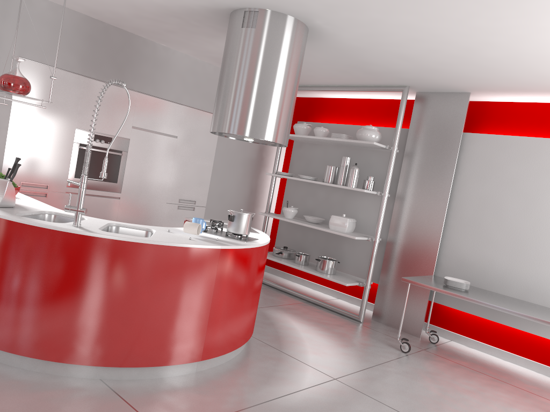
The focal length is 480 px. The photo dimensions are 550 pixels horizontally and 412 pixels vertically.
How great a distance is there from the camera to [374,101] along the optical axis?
6038 millimetres

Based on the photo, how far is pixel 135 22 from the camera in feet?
14.9

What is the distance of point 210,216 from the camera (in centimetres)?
615

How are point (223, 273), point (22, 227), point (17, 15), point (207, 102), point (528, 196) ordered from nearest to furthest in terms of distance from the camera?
1. point (22, 227)
2. point (223, 273)
3. point (17, 15)
4. point (528, 196)
5. point (207, 102)

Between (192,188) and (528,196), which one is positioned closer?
(528,196)

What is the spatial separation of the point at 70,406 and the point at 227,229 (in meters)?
1.57

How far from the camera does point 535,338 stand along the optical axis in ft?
15.2

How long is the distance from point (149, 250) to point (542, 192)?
3.61 m

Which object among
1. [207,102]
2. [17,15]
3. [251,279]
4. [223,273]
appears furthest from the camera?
[207,102]

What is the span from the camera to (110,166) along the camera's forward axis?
5035 millimetres

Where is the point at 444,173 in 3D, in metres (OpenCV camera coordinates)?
(1.77, -0.34, 4.98)

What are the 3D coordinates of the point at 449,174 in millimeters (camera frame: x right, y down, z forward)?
(1807, -326, 4940)

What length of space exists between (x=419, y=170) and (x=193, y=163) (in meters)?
2.65

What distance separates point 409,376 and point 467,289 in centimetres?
102

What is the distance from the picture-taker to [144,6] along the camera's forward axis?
399 centimetres

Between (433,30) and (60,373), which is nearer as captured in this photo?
(60,373)

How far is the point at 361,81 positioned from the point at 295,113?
5.90ft

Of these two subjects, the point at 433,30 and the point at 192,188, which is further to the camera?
the point at 192,188

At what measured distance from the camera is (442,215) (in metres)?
4.96

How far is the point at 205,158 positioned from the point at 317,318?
7.83 ft

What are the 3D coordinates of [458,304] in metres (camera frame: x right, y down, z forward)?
(1.87, 1.01, 4.84)

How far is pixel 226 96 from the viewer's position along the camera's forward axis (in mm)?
3644

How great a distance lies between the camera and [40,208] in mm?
3280
